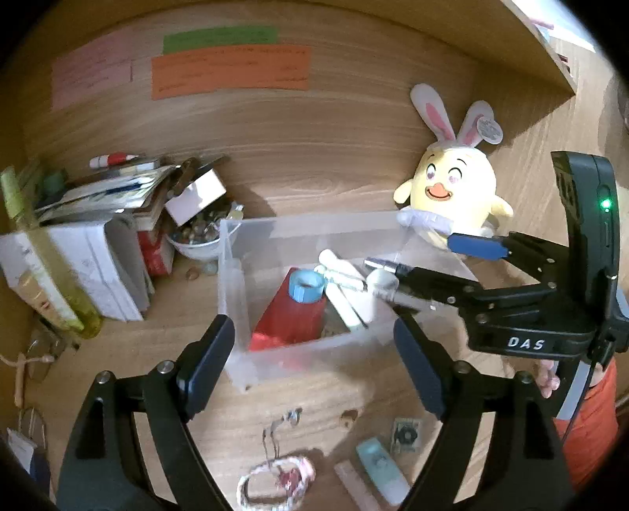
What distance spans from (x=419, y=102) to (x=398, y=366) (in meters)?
0.38

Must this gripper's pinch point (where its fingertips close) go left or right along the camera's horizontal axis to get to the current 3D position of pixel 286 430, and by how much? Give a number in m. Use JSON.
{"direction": "left", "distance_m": 0.024}

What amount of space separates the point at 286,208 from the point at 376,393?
30.2 centimetres

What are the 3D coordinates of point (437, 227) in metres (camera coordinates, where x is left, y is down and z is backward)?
(-0.178, -0.038, -0.314)

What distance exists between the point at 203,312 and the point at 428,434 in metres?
0.27

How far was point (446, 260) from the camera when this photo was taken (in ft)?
0.88

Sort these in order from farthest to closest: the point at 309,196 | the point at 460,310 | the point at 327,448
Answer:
the point at 309,196 > the point at 327,448 > the point at 460,310

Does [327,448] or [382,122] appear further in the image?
[382,122]

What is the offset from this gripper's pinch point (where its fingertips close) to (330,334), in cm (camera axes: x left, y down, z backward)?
(-1.6, 4.5, -10.0)

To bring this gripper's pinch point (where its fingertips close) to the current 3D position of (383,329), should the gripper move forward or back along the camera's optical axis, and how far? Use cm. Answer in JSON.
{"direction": "forward", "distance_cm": 4.5}

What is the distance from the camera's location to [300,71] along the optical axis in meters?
0.25

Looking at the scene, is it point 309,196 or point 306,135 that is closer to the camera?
point 306,135

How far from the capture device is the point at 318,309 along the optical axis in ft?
0.82

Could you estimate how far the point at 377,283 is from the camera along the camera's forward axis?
0.26m

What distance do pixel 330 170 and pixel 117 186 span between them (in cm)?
30.3

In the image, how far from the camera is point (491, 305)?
0.336 feet

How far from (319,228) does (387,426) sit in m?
0.23

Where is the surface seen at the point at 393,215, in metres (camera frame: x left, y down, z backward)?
(-0.109, -0.052, -0.315)

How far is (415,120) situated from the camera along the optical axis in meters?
0.34

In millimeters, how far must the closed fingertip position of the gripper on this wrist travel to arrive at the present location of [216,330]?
56

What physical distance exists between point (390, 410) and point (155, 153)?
0.42 meters

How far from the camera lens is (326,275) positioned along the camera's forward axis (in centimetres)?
27.8

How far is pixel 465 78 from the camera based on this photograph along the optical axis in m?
0.29

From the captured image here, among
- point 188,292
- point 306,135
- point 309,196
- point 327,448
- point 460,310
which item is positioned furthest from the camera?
point 309,196

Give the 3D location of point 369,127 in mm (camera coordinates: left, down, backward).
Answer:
(-88, -201, -337)

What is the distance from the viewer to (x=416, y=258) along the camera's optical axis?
326 millimetres

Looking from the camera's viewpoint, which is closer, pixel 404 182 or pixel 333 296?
pixel 333 296
